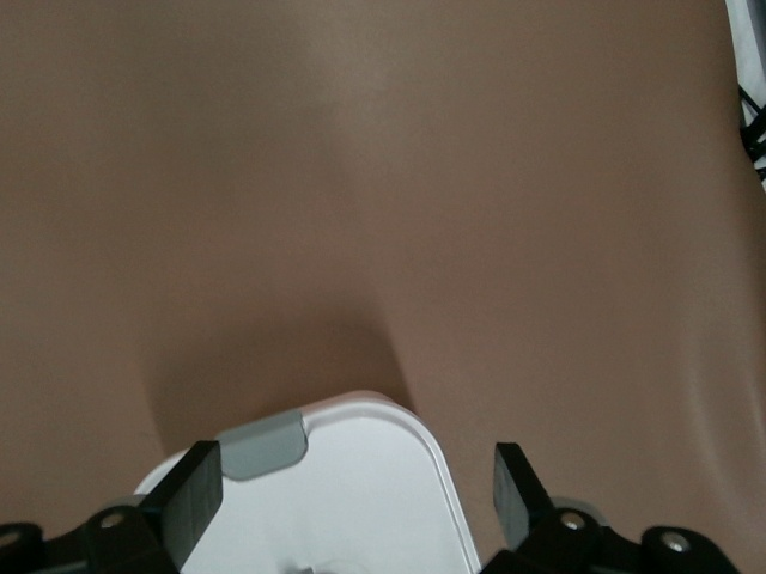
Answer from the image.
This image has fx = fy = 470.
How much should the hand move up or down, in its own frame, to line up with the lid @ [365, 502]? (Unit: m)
down by 0.100 meters
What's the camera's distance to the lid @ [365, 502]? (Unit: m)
0.325 meters
